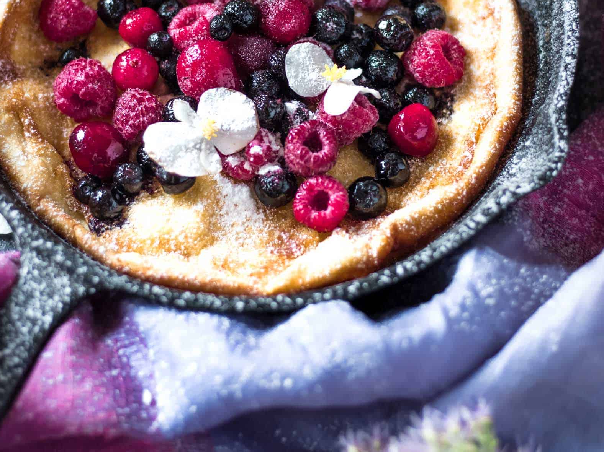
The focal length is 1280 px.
The distance between the lens and the white edible flower at pixel (203,132) is 15.5 inches.
The estimated depth of the black skillet rim from the camera is 14.8 inches.
The scene depth at the berry topping pile is 16.3 inches.
Judging by eye, point (49,4) is 17.1 inches from the camera.
